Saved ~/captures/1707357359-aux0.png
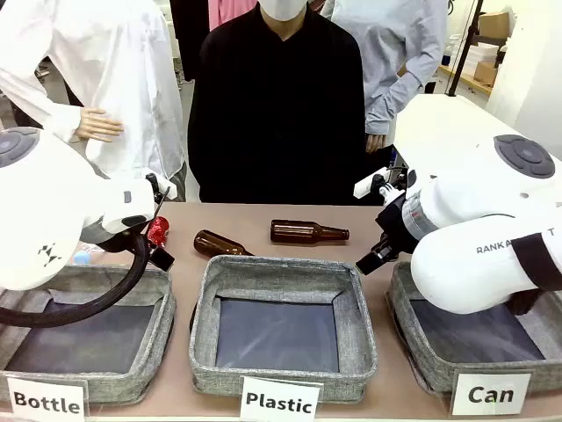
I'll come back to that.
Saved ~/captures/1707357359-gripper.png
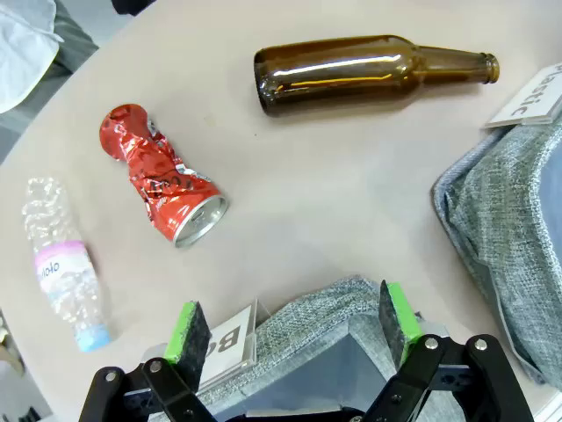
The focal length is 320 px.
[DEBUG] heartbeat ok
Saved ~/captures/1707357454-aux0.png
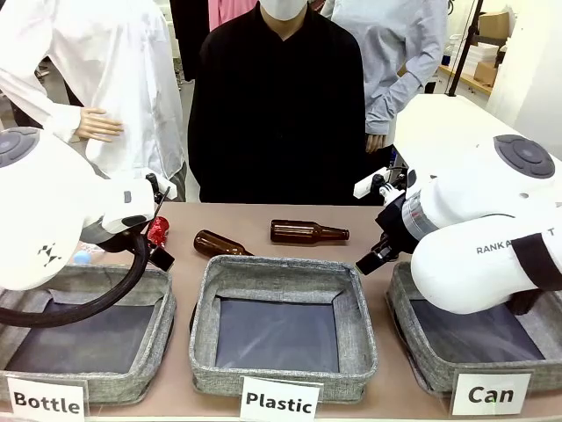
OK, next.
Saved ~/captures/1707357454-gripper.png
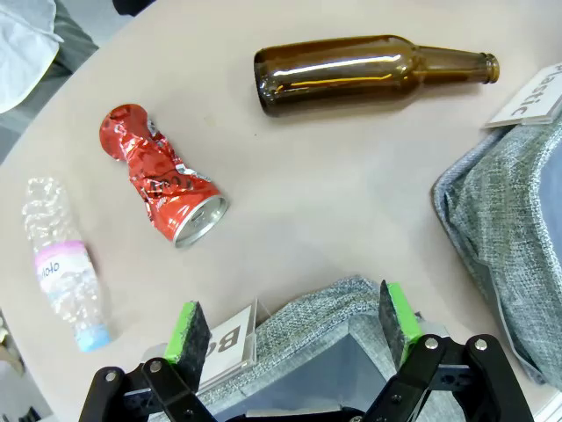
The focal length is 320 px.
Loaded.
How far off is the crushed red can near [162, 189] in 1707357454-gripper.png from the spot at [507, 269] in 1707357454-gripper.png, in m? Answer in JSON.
{"value_m": 0.228}
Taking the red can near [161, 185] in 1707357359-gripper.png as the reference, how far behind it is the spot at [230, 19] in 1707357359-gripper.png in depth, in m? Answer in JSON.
{"value_m": 0.057}
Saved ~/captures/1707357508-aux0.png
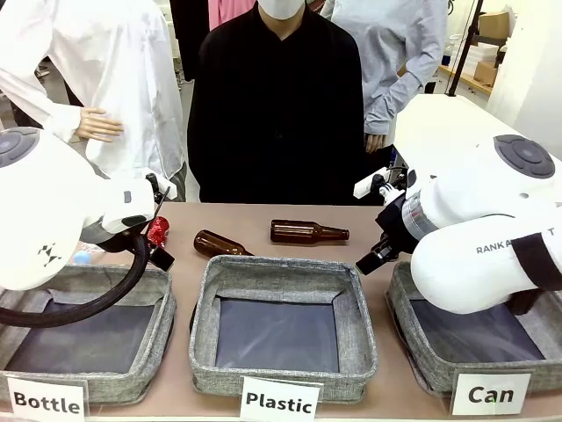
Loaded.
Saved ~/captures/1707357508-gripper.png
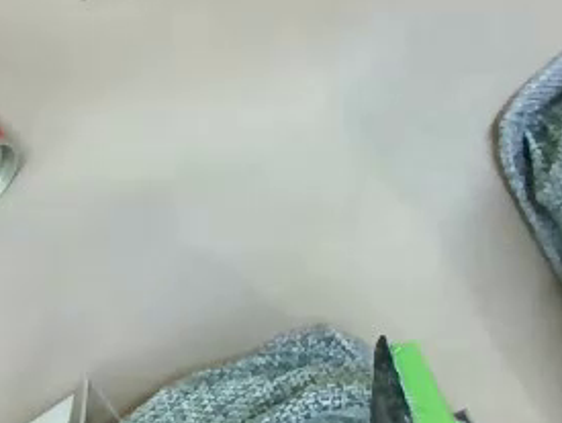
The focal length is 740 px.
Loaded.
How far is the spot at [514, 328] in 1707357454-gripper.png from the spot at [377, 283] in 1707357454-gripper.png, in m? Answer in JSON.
{"value_m": 0.111}
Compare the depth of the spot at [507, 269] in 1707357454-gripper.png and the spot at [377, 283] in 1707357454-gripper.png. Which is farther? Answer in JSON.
{"value": "spot at [377, 283] in 1707357454-gripper.png"}
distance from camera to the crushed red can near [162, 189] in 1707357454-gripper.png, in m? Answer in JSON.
{"value_m": 0.214}
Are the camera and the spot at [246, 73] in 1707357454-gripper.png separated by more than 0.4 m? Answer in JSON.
{"value": false}
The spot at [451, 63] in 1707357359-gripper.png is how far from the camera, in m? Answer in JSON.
{"value_m": 0.200}
